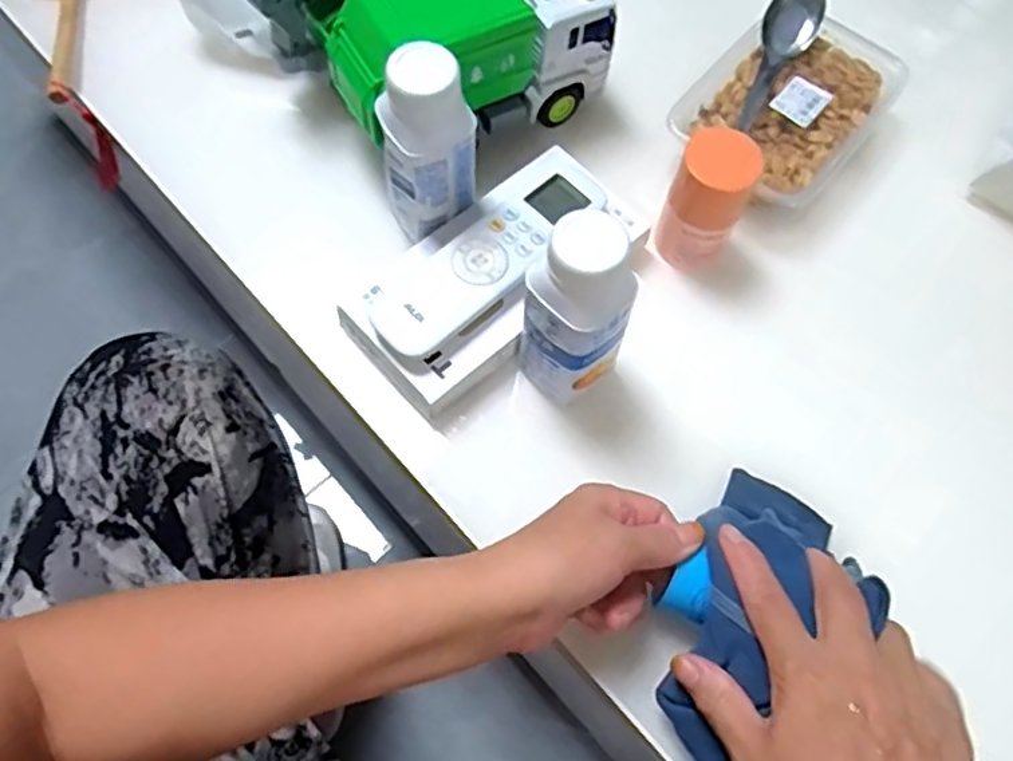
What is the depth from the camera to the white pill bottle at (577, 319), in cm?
41.0
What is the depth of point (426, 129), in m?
0.420
